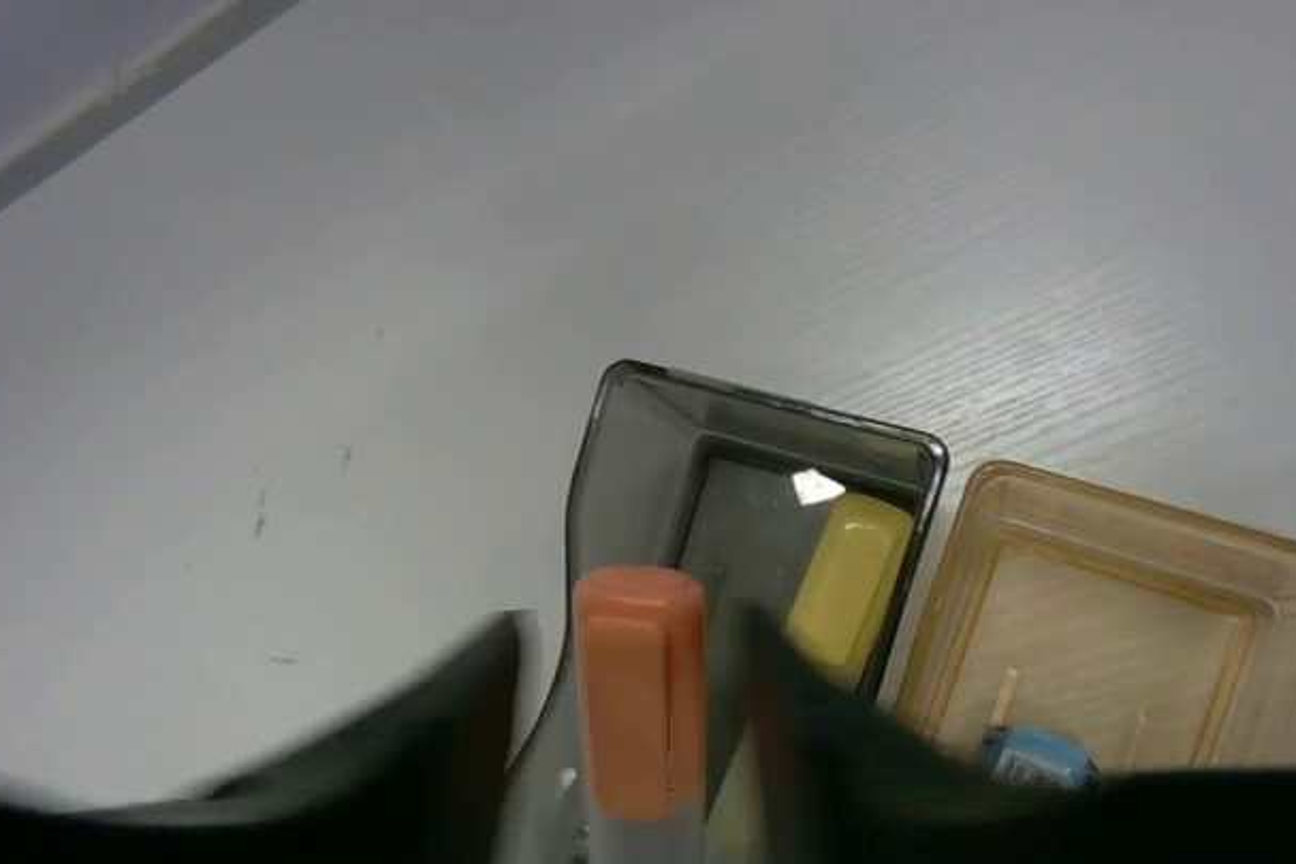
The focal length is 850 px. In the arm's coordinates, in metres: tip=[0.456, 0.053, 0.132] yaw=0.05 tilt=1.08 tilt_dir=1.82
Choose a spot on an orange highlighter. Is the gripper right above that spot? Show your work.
Orange highlighter: at (637, 613)
Spot straight below the gripper: (632, 627)
Offset right in the image ≈ 0.006 m
Offset up in the image ≈ 0.002 m
Image right, in the arm's axes = (cos(yaw), sin(yaw)) = (cos(0.05), sin(0.05)) = (0.999, 0.050)
Image up, in the arm's axes = (-sin(yaw), cos(yaw)) = (-0.050, 0.999)
Move = offset right × image right + offset up × image up = 0.006 × (0.999, 0.050) + 0.002 × (-0.050, 0.999) = (0.006, 0.002) m
Target = tip + move = (0.456, 0.053) + (0.006, 0.002) = (0.462, 0.055) m
Length of the move = √(0.006² + 0.002²) = 0.006 m
Lined up (within 0.02 m)? 0.006 < 0.02, so yes
